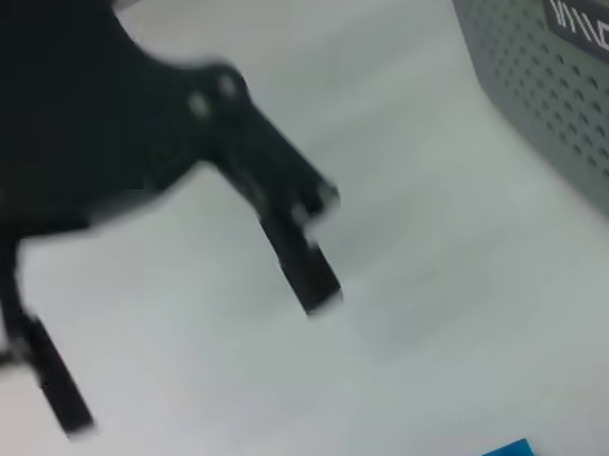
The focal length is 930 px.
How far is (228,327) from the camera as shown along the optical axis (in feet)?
1.36

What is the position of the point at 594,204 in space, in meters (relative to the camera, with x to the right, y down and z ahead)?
(0.118, -0.010, 0.376)

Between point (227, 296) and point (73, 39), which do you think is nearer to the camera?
point (73, 39)

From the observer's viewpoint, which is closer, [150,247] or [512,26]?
[512,26]

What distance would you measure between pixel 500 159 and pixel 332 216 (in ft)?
0.27

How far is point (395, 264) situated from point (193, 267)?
10.7 cm

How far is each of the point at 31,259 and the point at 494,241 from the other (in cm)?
25.9

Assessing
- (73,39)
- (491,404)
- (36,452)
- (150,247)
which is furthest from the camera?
(150,247)

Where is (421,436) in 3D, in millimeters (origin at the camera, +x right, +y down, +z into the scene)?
(43, 76, 335)

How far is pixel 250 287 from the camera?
1.411ft

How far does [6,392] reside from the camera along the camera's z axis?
44.2 centimetres

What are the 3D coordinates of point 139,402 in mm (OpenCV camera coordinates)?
(-71, 75, 403)

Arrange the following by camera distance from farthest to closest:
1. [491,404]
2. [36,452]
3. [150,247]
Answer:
[150,247], [36,452], [491,404]

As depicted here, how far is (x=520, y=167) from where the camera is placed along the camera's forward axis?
419 millimetres

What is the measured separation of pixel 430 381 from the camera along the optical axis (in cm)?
35.1

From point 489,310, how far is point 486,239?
40mm

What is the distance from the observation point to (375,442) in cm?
34.1

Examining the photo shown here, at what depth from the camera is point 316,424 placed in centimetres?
35.8

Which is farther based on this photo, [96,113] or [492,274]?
[492,274]

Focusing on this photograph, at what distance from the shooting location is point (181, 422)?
38.6 centimetres

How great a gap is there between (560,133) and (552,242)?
0.04 meters

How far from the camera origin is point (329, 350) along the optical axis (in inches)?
15.07

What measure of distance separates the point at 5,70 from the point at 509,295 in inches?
8.01
